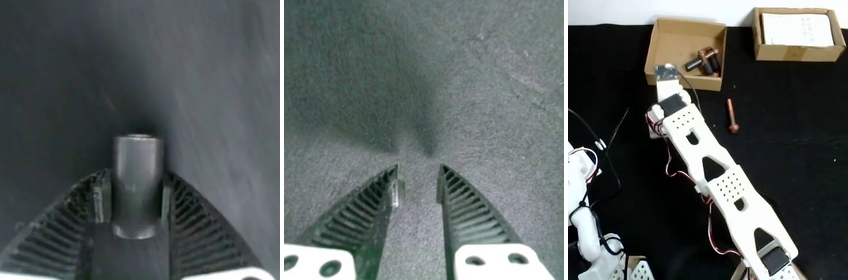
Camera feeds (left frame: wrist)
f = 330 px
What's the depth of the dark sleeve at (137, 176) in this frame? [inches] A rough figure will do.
Around 5 inches.
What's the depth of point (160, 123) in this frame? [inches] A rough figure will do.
Around 6 inches.
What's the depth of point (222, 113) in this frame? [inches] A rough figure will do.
Around 5 inches.
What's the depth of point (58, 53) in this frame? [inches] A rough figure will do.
Around 6 inches.
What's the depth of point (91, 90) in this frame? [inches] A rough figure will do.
Around 6 inches.
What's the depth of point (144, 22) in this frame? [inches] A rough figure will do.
Around 5 inches.
